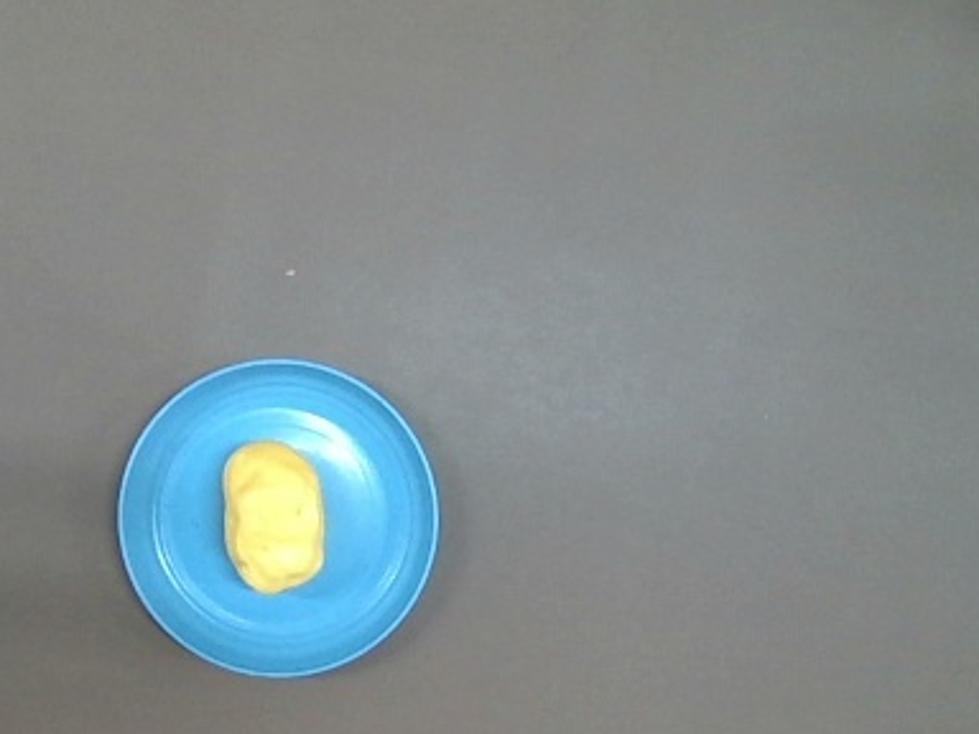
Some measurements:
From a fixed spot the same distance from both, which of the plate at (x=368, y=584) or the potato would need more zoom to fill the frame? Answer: the potato
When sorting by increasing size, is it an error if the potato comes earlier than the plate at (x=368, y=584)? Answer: no
